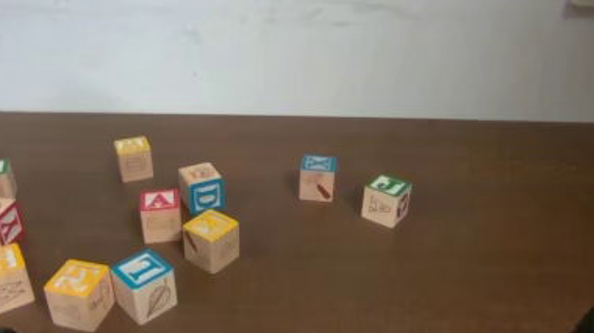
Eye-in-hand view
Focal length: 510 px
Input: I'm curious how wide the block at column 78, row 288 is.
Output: 4.5 centimetres
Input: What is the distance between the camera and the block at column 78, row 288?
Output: 31.4 centimetres
